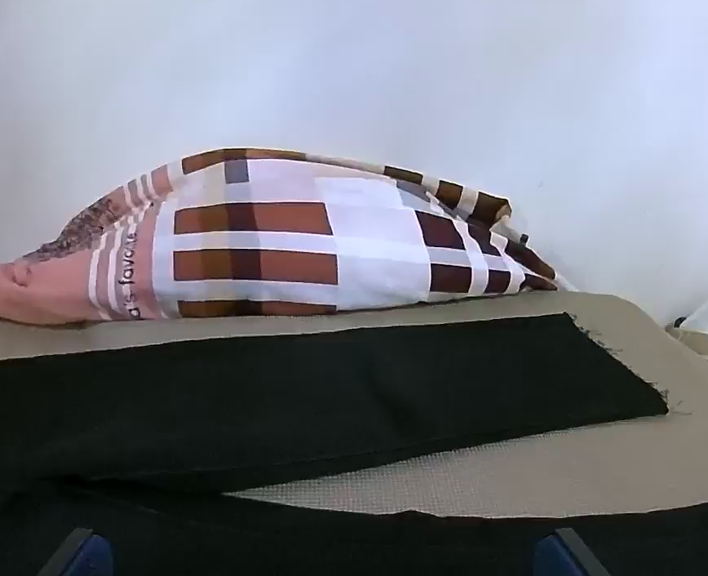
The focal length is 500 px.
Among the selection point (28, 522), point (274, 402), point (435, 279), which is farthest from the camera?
point (435, 279)

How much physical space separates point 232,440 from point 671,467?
355 millimetres

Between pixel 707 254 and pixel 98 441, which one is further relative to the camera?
pixel 707 254

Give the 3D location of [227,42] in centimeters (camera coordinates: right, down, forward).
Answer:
(-15.9, -33.4, 59.9)

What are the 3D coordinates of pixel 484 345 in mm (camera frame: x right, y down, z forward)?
(129, 54, 486)

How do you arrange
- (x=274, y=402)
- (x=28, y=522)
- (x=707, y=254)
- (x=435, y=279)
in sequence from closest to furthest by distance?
(x=28, y=522), (x=274, y=402), (x=435, y=279), (x=707, y=254)

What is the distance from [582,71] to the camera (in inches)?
24.95

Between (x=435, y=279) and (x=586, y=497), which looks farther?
(x=435, y=279)

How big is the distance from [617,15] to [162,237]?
69.9 centimetres

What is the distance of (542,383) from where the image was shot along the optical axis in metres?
0.430

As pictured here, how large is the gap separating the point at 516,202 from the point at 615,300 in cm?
19.8

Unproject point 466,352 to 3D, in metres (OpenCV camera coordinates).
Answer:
(0.108, 0.059, 0.469)

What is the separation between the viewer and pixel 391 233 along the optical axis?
55.7 centimetres

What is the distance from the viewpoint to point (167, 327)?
1.619ft

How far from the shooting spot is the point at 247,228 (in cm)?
51.8

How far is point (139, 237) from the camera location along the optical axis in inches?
20.22

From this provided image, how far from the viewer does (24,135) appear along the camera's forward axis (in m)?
0.607

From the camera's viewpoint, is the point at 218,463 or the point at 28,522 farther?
the point at 218,463

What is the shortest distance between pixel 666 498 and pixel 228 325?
0.432m

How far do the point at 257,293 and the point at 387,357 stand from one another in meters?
0.152

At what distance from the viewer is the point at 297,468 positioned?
32.0 centimetres

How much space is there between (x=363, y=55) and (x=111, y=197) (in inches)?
15.61

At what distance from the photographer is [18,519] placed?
240mm
